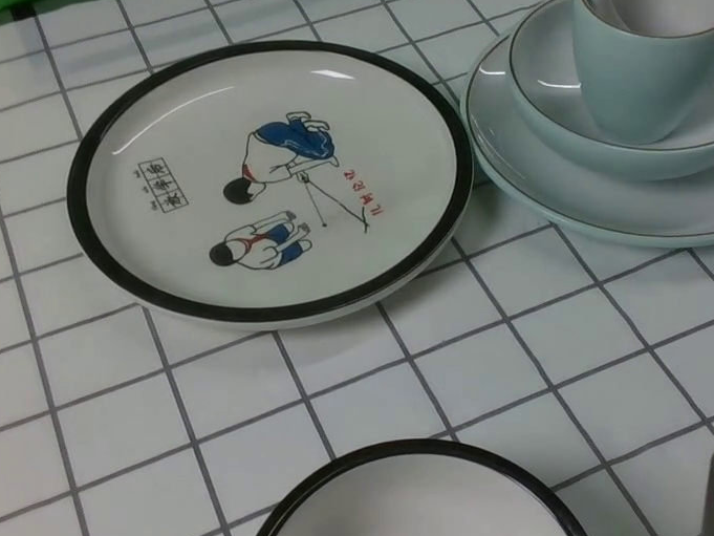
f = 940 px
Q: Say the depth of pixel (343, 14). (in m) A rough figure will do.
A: I'd estimate 0.56 m.
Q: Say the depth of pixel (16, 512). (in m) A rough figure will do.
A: I'd estimate 0.37 m.
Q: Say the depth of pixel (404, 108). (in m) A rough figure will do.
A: I'd estimate 0.48 m.
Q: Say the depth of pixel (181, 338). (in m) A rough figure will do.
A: I'd estimate 0.42 m.
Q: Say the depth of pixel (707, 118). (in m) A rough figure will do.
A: I'd estimate 0.45 m.
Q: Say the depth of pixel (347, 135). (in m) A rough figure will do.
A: I'd estimate 0.49 m.
